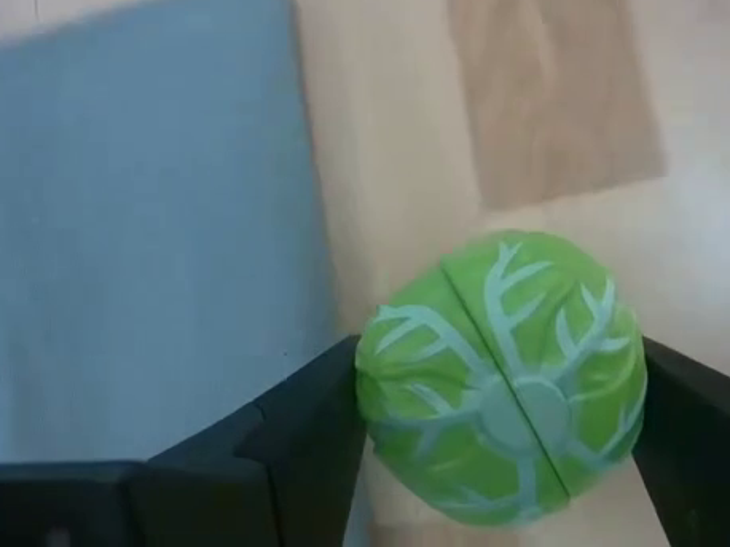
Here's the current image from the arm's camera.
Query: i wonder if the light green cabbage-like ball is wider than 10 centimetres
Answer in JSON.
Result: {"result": false}
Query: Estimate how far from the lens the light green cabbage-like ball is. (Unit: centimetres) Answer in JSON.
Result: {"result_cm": 7.8}
